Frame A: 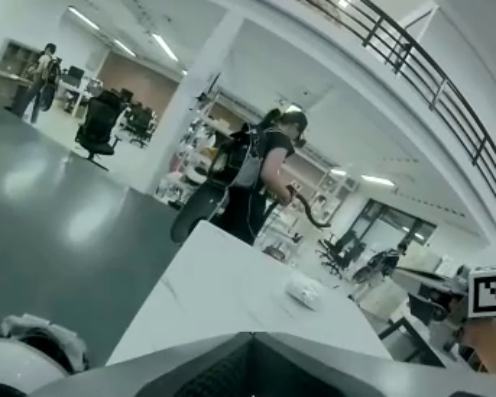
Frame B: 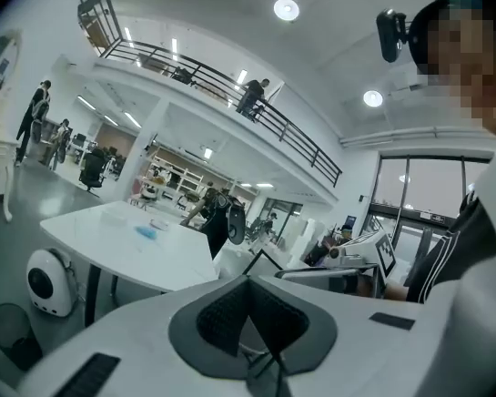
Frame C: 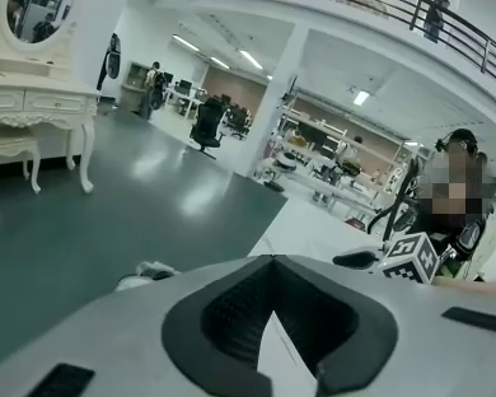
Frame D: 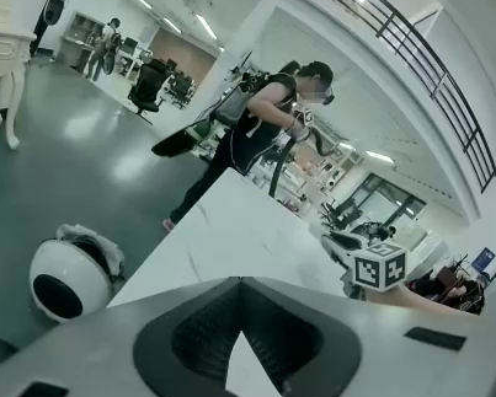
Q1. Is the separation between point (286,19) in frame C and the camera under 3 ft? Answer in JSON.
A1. {"value": false}

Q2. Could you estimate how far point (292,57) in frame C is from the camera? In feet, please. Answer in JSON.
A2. {"value_ft": 6.9}

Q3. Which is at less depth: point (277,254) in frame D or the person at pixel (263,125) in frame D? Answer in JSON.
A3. {"value": "point (277,254) in frame D"}

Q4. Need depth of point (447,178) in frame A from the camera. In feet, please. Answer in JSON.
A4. {"value_ft": 8.3}

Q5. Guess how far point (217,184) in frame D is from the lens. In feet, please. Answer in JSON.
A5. {"value_ft": 1.7}

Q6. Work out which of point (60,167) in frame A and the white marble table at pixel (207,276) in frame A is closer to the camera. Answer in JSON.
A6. {"value": "white marble table at pixel (207,276) in frame A"}

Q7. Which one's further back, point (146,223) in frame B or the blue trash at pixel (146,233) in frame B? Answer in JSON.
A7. {"value": "point (146,223) in frame B"}

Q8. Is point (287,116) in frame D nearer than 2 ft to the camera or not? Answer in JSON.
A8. {"value": false}

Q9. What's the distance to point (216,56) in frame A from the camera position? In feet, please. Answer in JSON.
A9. {"value_ft": 7.3}

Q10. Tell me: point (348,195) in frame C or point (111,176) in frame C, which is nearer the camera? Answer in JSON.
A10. {"value": "point (111,176) in frame C"}

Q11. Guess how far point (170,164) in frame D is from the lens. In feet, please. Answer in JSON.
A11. {"value_ft": 6.6}

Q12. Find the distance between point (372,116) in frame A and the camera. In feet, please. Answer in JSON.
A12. {"value_ft": 9.3}

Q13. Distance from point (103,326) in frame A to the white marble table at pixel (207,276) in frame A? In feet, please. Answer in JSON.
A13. {"value_ft": 2.8}

